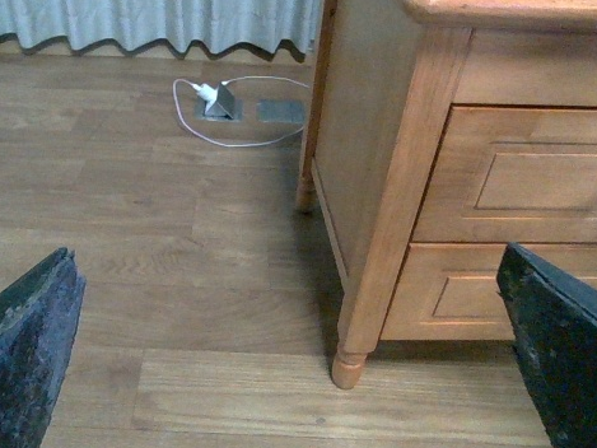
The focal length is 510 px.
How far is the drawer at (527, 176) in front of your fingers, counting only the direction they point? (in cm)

30.7 cm

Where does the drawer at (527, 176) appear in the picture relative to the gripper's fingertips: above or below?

above

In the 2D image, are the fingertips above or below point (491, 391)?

above

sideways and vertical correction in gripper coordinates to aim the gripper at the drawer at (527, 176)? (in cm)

25.3 cm to the right, 16.1 cm down

